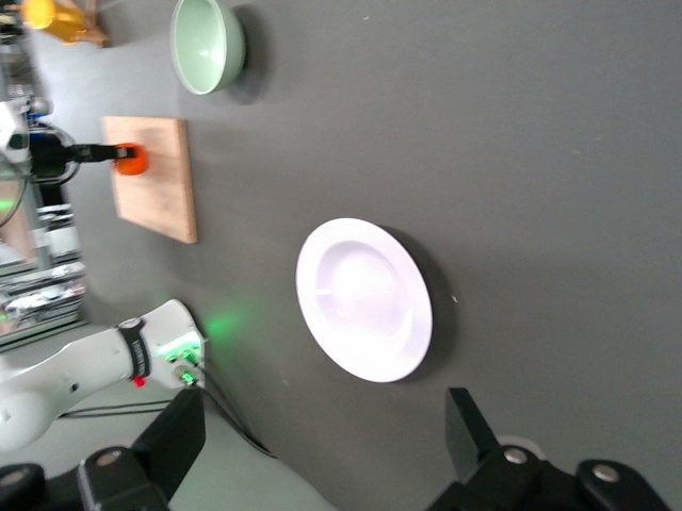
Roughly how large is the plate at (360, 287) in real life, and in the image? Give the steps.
Actual size ≈ 21.5 cm
Edge pixels: (323, 224), (405, 376)
Apparent size = √((405 − 323)² + (376 − 224)²) = 173 px
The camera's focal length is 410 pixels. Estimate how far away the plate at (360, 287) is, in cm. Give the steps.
Distance from the camera = focal length × actual size ÷ apparent size = 410 × 21.5 ÷ 173 = 51.0 cm
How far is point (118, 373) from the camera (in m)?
0.81
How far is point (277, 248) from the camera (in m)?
0.66
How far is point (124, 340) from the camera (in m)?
0.82
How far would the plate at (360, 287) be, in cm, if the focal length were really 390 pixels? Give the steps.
Distance from the camera = focal length × actual size ÷ apparent size = 390 × 21.5 ÷ 173 = 48.5 cm
